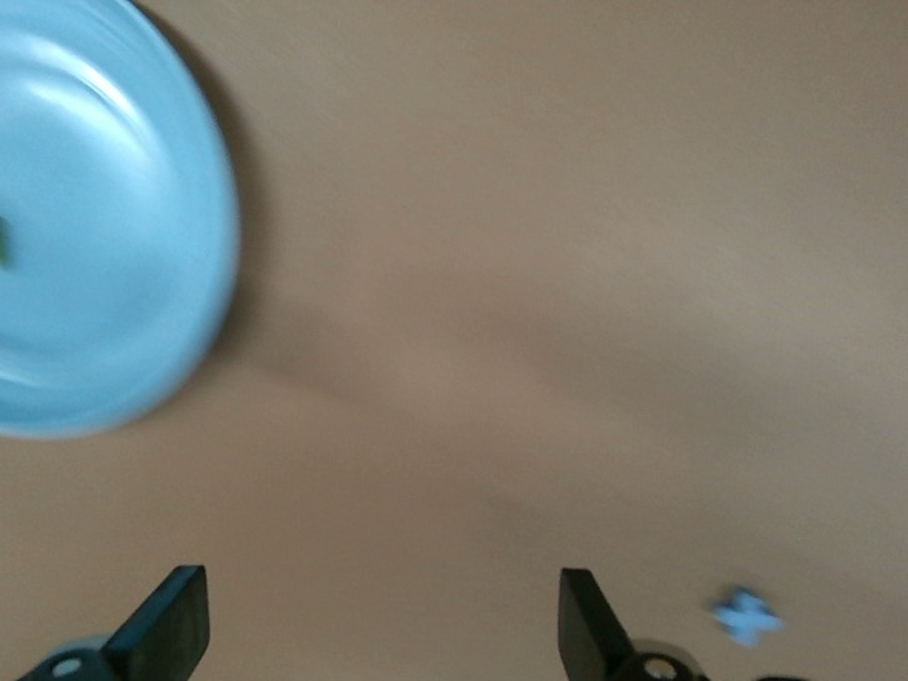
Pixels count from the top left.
* **the blue plate at (68, 124) left/right of gripper:** Left
* **the blue plate at (68, 124) depth:** 24.9 cm
